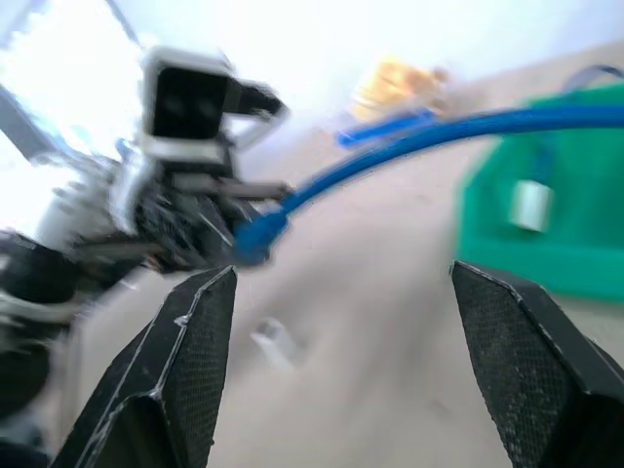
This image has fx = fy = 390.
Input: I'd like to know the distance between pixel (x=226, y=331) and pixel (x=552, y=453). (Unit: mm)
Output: 66mm
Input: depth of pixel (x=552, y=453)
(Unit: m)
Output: 0.061m
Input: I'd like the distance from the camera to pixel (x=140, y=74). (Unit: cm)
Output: 18.7cm
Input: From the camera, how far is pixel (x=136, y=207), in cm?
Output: 20.0cm
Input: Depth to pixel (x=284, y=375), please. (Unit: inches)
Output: 11.3in
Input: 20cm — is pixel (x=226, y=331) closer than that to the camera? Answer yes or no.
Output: yes
